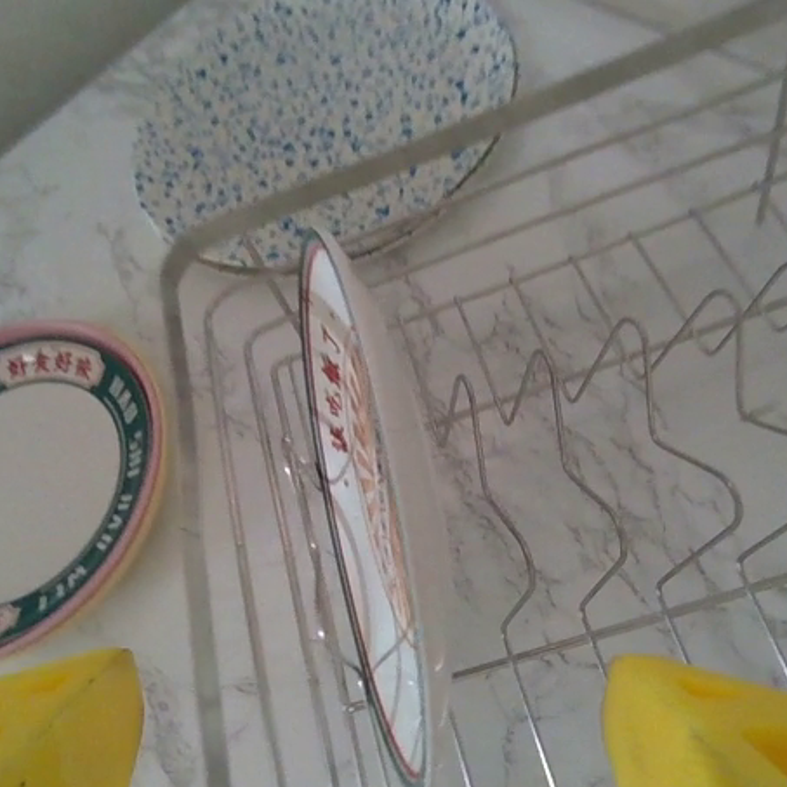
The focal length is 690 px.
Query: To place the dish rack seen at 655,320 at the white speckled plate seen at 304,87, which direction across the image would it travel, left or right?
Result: Left.
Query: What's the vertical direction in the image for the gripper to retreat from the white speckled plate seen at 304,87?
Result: Down.
